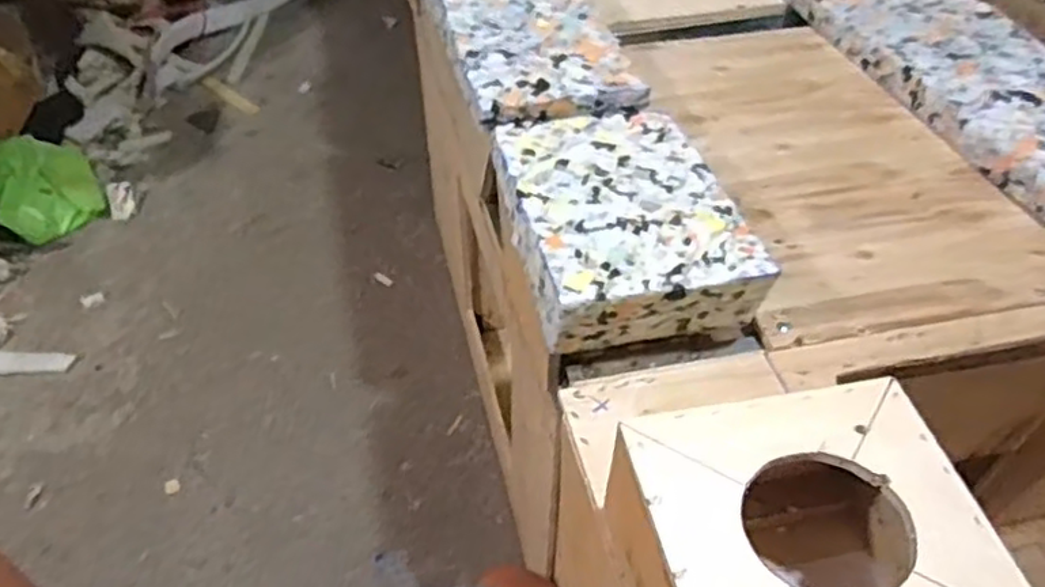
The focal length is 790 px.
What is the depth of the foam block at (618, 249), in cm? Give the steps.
Opposite edges: (508, 240), (761, 242)
Physical span ≈ 20.9 cm
Span in the image = √((761 - 508)² + (242 - 240)²) = 253 px
Depth = focal length · physical span / span in the image = 790 · 20.9 / 253 = 65.3 cm
